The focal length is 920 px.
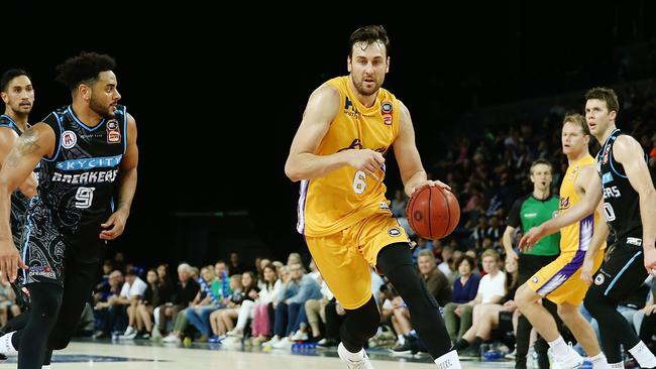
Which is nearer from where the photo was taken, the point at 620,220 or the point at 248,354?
the point at 620,220

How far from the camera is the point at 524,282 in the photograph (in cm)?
771

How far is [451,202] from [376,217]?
45 centimetres

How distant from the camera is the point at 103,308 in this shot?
16078 millimetres

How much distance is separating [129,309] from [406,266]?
1155 centimetres

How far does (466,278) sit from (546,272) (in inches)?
152

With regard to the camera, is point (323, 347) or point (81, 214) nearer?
point (81, 214)

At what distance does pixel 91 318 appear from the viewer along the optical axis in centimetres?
1600

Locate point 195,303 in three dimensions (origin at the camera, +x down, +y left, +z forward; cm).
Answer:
(189, 209, 1449)

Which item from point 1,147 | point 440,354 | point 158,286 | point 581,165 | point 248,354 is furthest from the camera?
point 158,286

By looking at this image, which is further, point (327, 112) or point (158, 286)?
point (158, 286)

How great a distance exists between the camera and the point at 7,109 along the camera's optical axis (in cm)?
614

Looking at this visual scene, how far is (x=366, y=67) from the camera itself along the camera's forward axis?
491 centimetres

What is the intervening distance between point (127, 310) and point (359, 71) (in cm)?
1150

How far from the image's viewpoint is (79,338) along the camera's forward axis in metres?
15.0

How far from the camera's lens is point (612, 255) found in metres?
6.08

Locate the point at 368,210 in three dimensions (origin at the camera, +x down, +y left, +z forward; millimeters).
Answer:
(139, -221, 4973)

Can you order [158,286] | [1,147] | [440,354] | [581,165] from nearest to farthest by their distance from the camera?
[440,354] → [1,147] → [581,165] → [158,286]

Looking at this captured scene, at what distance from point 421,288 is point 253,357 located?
5.77 metres

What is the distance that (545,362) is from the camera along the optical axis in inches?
295

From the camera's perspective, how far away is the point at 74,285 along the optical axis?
505 centimetres

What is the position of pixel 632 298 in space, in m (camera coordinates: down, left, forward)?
(1.15, -3.07, 9.27)

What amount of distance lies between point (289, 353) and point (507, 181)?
18.3 ft
